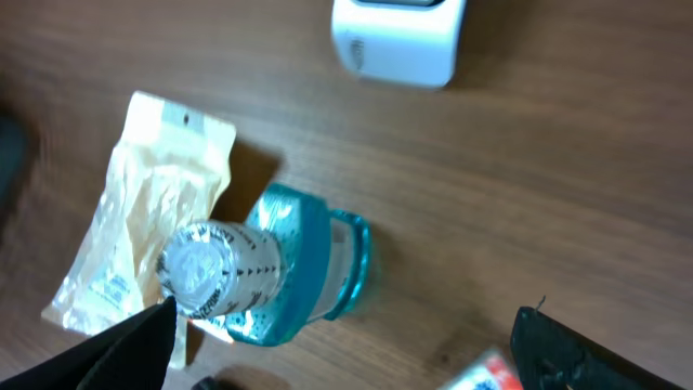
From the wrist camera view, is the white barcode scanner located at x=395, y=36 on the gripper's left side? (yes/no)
No.
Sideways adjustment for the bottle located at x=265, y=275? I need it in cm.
2.7 centimeters to the left.
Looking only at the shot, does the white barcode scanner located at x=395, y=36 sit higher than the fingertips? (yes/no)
Yes.
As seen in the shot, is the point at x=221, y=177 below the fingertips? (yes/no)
No.
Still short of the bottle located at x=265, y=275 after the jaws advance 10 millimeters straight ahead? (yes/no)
Yes.
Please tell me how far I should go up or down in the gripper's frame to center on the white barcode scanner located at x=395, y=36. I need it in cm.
7.0 centimeters up.
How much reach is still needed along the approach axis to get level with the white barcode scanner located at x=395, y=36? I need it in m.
0.188 meters.
